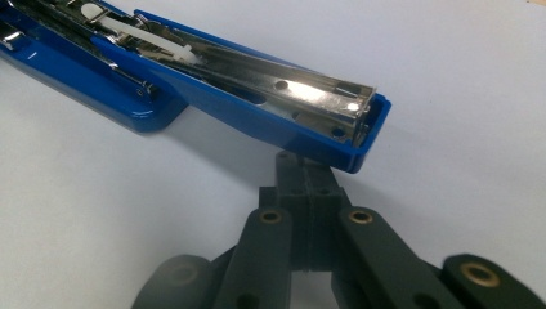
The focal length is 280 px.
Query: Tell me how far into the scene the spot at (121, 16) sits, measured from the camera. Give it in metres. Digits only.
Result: 0.119
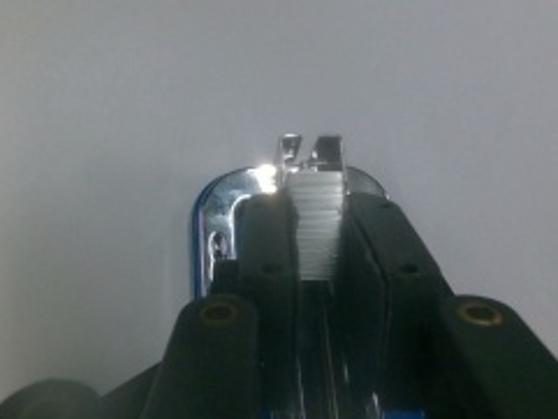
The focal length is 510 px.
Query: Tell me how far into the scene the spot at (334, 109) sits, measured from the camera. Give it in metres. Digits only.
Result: 0.167
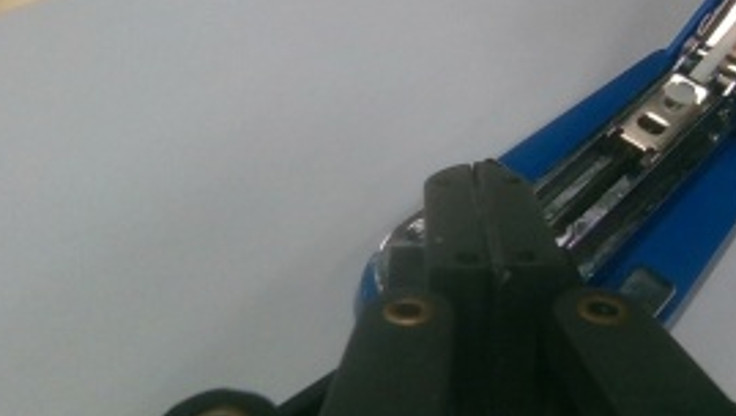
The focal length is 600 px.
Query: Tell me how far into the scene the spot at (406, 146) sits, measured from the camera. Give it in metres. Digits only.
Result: 0.172
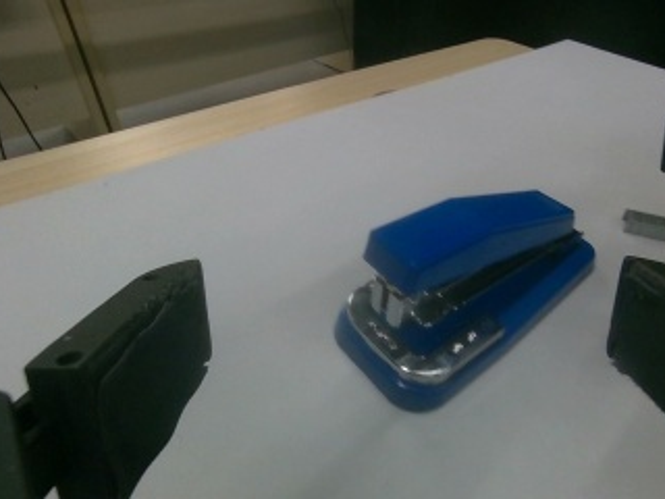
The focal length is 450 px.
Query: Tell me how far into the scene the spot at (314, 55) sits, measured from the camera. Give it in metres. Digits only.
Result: 1.646
